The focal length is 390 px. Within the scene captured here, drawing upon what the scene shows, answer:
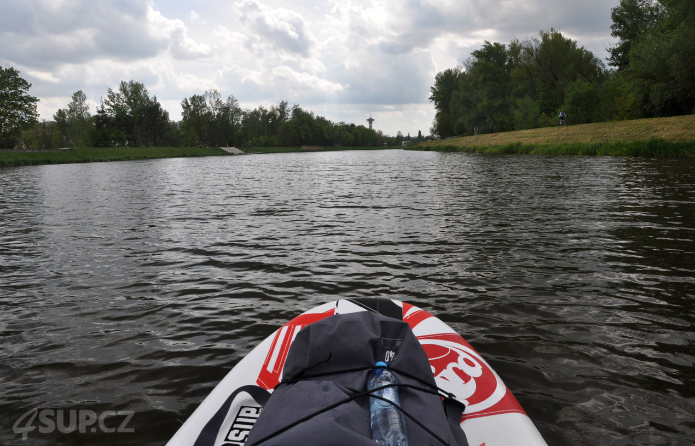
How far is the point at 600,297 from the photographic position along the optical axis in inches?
194

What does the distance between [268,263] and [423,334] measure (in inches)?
162

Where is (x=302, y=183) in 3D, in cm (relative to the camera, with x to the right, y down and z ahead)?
(-241, -214, 2086)

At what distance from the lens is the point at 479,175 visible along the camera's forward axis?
2042 centimetres

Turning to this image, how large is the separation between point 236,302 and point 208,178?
71.9 ft

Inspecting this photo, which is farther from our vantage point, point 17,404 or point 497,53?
point 497,53

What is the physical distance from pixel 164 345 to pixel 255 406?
2.10 m

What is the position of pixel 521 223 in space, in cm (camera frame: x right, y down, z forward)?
(411, 2, 912)

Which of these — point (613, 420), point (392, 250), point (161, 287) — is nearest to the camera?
point (613, 420)

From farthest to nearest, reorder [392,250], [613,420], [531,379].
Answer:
[392,250]
[531,379]
[613,420]

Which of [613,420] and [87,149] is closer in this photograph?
[613,420]

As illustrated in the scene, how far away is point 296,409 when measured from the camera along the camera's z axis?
1943mm

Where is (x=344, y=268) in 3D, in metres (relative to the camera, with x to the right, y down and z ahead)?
(-0.05, 0.76, 6.45)

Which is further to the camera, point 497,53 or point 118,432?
point 497,53

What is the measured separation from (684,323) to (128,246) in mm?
9199

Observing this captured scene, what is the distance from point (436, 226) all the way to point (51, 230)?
982 centimetres

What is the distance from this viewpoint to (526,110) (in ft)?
182

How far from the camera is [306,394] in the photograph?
2.08 metres

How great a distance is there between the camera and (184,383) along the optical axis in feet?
11.2

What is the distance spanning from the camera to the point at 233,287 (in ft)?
18.8

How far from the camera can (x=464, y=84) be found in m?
76.2

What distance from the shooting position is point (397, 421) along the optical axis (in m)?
1.91

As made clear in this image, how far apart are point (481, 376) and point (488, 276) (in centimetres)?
330
